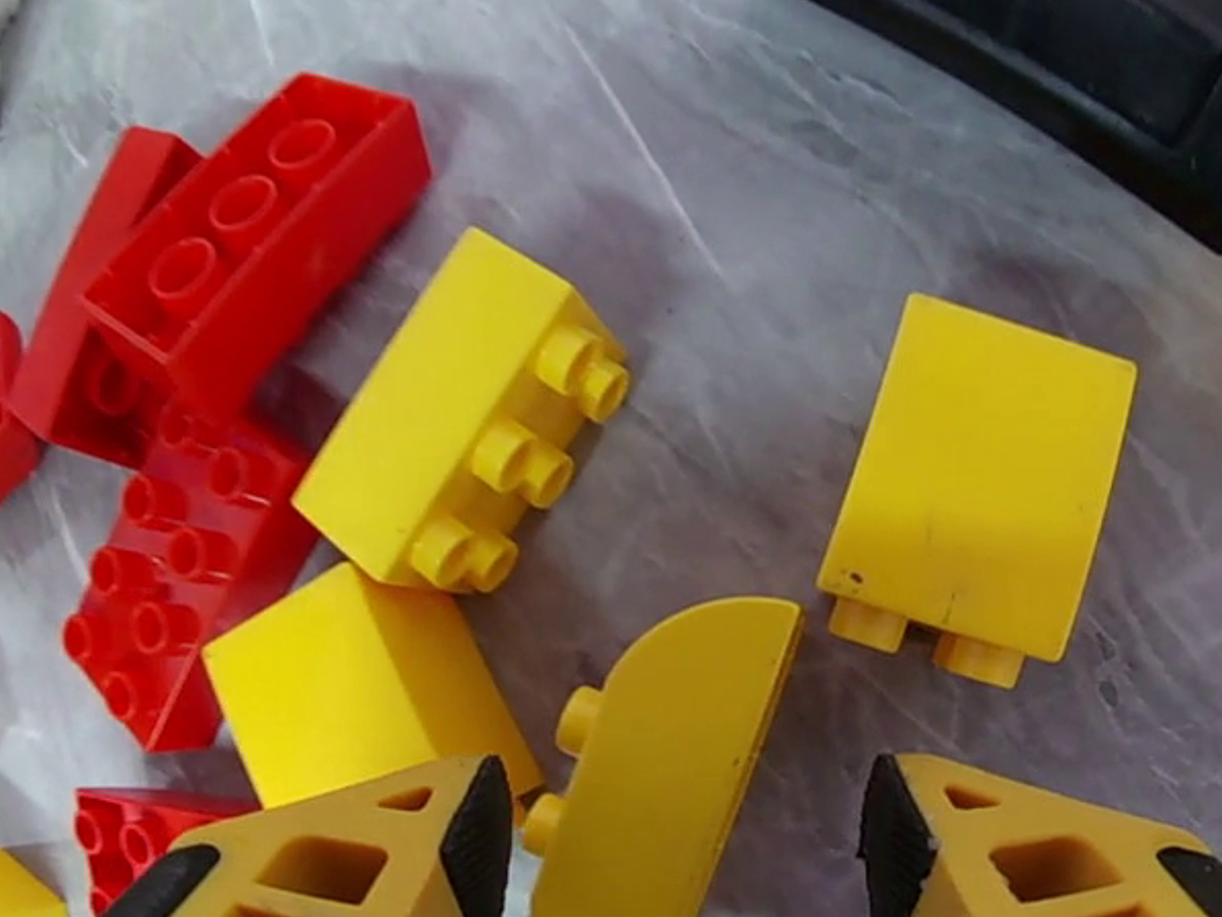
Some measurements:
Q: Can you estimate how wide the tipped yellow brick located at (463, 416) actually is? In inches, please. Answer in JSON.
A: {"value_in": 1.9}
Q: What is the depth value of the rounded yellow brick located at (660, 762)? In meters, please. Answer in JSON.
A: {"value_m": 0.095}
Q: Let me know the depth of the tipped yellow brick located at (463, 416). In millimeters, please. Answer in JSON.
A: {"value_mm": 112}
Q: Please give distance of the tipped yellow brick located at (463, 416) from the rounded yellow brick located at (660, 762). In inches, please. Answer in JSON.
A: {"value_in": 2.0}
